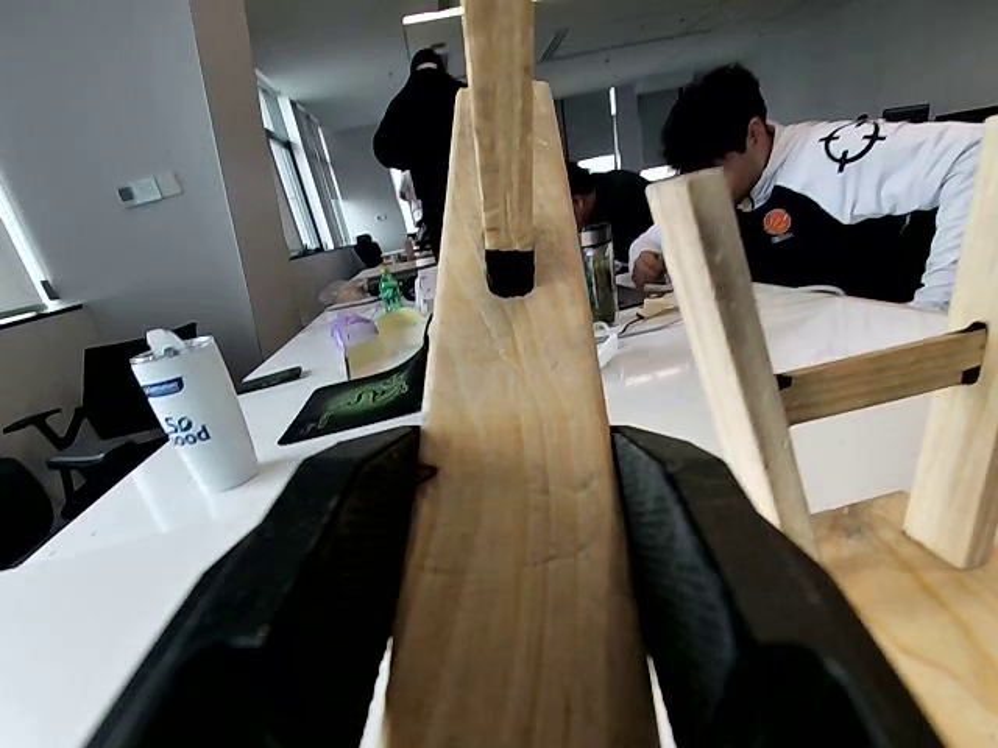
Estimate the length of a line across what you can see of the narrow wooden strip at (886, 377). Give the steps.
Physical size ≈ 2.6 cm
Opposite edges: (881, 351), (892, 401)
Apparent size = sqrt((892 - 881)^2 + (401 - 351)^2) = 51 px
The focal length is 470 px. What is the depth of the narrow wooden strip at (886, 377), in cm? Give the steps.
Depth = focal length * physical size / apparent size = 470 * 2.6 / 51 = 24.0 cm
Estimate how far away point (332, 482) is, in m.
0.068
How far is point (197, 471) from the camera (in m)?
0.559
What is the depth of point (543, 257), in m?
0.117
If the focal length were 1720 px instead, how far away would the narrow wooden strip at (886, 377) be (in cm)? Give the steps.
Depth = focal length * physical size / apparent size = 1720 * 2.6 / 51 = 87.7 cm
